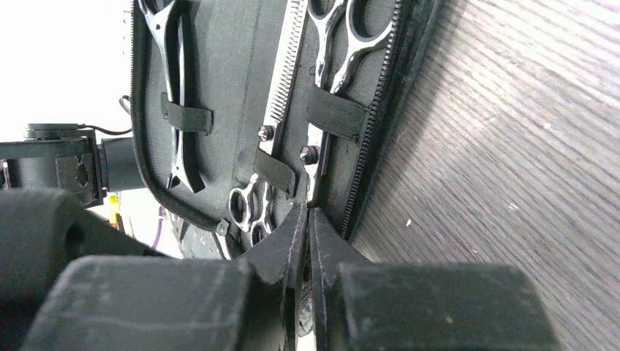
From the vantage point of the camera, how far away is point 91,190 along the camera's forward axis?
0.321m

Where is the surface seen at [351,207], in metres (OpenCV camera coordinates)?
(0.017, 0.013, 0.133)

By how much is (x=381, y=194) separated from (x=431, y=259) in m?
0.031

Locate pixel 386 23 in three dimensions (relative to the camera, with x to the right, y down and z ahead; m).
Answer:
(0.026, -0.053, 0.109)

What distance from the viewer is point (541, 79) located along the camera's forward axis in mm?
81

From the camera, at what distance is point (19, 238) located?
57 millimetres

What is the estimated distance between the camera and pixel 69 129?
30.8 centimetres

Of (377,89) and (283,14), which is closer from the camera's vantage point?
(377,89)

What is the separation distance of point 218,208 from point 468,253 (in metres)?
0.183

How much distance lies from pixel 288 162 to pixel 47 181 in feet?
0.847

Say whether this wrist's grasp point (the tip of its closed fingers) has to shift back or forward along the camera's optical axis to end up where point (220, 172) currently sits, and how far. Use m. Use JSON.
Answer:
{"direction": "forward", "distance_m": 0.077}

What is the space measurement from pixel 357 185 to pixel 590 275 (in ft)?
0.244

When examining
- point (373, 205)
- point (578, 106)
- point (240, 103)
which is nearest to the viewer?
point (578, 106)

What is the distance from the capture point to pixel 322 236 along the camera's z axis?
0.102 meters

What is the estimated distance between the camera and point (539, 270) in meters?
0.086

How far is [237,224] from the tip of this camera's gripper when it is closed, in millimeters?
73

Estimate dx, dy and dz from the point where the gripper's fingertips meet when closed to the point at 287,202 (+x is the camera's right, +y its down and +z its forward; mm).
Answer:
(-10, -3, 16)

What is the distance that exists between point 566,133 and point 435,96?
3.9 centimetres

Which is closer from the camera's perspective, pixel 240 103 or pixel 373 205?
pixel 373 205

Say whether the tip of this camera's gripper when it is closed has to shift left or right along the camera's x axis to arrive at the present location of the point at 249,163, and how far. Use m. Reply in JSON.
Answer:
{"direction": "left", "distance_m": 0.035}

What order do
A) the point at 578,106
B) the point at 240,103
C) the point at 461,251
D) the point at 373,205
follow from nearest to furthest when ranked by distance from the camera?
the point at 578,106, the point at 461,251, the point at 373,205, the point at 240,103

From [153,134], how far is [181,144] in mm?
56

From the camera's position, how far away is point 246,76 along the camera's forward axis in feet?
0.609

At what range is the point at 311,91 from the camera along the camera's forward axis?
136 millimetres

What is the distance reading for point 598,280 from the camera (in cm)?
7.7

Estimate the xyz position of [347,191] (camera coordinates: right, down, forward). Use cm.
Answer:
(1.5, 0.6, 13.3)

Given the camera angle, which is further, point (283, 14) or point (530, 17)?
point (283, 14)
